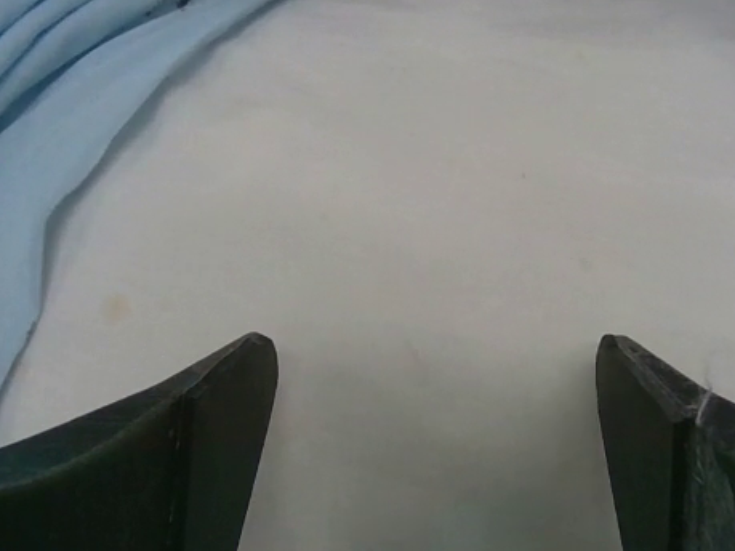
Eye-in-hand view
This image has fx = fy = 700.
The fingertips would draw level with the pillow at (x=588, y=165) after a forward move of 6 centimeters.
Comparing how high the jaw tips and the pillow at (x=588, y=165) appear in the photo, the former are lower.
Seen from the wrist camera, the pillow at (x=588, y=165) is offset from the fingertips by 4 centimeters right.
